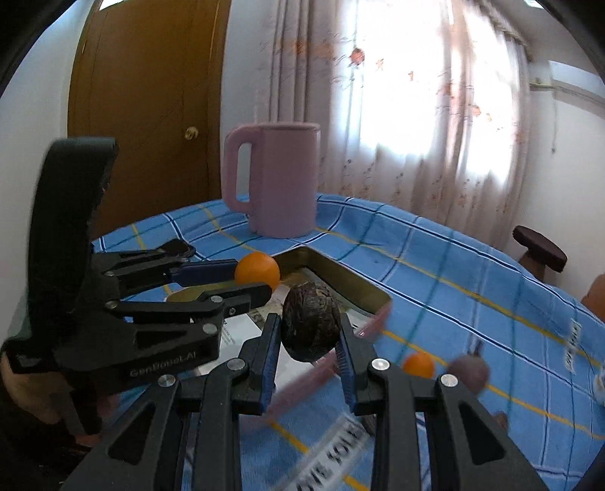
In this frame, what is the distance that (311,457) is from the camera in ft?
0.419

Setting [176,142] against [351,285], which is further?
[176,142]

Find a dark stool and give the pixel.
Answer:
(540, 249)

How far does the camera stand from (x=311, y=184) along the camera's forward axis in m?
0.413

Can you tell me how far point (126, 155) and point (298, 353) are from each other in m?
1.092

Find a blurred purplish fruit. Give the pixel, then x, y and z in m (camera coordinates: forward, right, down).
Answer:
(469, 371), at (0.151, 0.147, 0.100)

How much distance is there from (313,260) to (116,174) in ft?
3.251

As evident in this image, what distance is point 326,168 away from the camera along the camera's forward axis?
1.012 meters

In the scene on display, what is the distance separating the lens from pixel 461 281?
1.036 feet

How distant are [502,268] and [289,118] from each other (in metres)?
0.900

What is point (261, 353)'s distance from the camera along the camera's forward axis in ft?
0.266

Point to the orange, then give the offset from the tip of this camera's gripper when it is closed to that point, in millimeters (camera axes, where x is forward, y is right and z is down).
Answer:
[258,271], offset (40, -36, -28)

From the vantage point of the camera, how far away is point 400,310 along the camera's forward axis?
0.912 feet

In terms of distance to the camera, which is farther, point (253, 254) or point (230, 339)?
point (230, 339)

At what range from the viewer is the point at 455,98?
900 mm

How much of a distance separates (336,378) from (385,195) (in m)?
1.169

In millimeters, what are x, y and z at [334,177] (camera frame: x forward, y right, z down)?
(1052, 142, -392)

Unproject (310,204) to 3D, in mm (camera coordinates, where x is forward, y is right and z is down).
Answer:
(434, 11, -105)

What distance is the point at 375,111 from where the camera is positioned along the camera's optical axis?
91.8 cm

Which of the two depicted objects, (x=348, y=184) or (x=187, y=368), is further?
(x=348, y=184)
